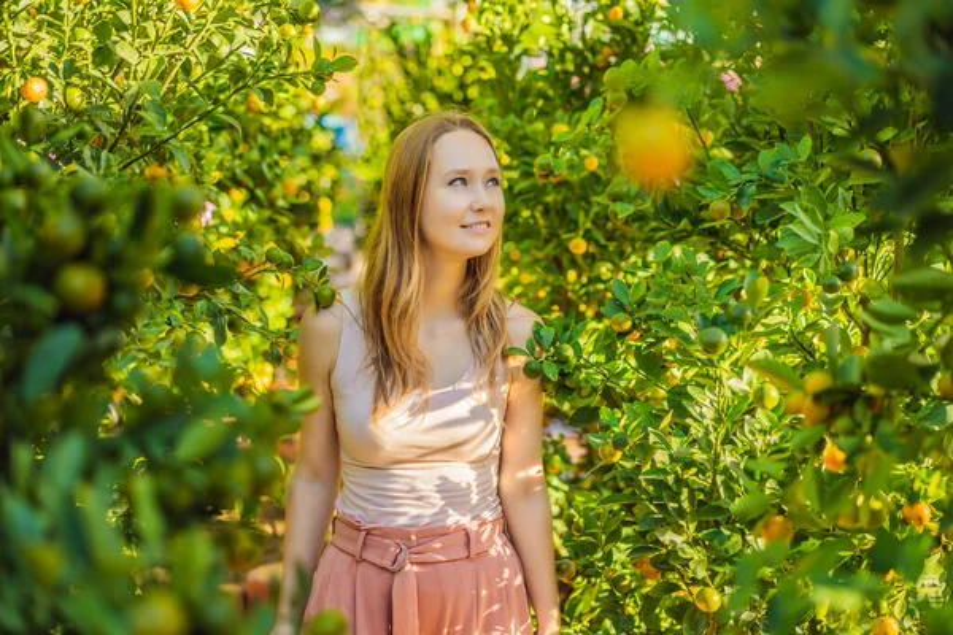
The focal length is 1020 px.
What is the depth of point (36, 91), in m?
1.402
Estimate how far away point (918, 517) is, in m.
1.337
